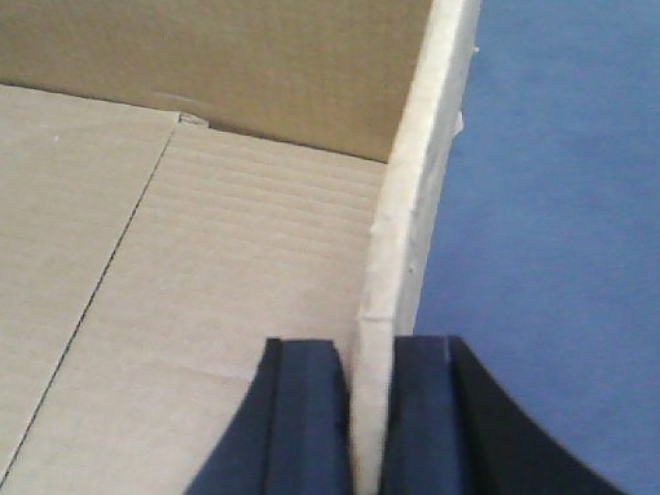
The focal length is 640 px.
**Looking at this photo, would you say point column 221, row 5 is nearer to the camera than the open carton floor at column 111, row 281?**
yes

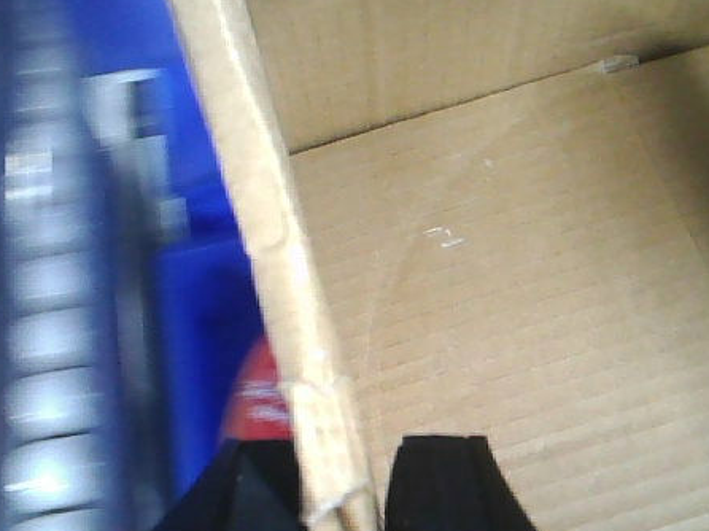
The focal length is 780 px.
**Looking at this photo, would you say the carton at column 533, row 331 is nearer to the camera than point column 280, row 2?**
no

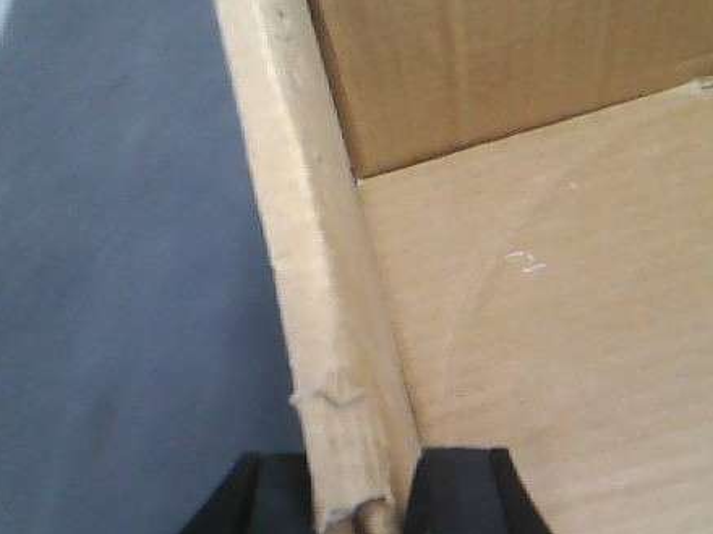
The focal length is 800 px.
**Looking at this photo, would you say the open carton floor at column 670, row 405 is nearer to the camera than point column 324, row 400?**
no

